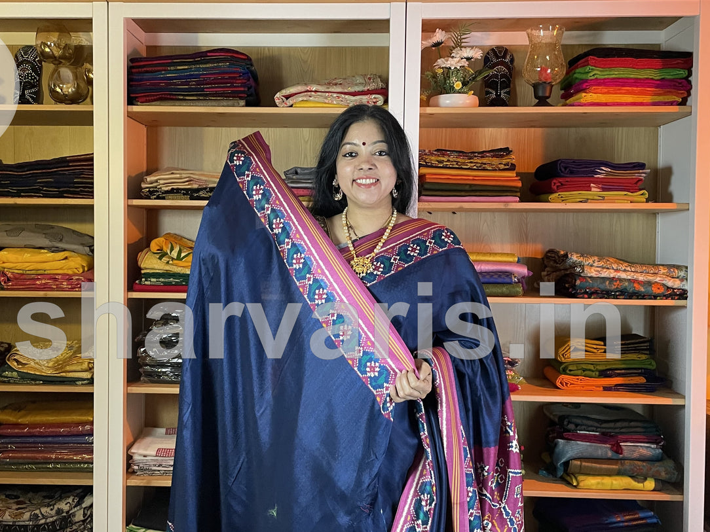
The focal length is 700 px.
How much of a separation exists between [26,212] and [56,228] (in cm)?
31

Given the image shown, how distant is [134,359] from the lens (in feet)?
8.75

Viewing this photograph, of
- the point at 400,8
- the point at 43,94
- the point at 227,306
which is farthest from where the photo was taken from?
the point at 43,94

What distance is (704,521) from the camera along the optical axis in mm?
2614

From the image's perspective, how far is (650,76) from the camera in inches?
99.2

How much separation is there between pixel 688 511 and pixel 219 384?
186 cm

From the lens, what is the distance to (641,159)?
9.49ft

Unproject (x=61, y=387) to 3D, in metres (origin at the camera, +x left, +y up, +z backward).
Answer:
(1.09, -0.45, -2.56)

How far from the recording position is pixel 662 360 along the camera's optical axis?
9.25 ft

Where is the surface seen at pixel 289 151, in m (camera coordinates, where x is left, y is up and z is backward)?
(0.28, 0.48, -2.90)

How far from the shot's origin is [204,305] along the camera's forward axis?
1.55 m

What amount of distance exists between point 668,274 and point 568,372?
0.50 metres

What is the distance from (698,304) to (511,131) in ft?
3.19

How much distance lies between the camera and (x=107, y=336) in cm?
248

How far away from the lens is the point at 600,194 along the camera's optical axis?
8.52 feet

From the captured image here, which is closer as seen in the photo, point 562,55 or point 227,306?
point 227,306

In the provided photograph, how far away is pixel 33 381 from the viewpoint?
2.59 metres

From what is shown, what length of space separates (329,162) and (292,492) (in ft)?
2.45

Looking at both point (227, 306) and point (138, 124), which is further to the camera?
point (138, 124)

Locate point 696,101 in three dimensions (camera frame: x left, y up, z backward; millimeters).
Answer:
(-1179, 569, -2478)

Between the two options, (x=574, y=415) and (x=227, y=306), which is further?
(x=574, y=415)

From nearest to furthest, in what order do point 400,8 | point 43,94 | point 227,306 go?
point 227,306
point 400,8
point 43,94

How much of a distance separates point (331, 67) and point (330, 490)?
6.34ft
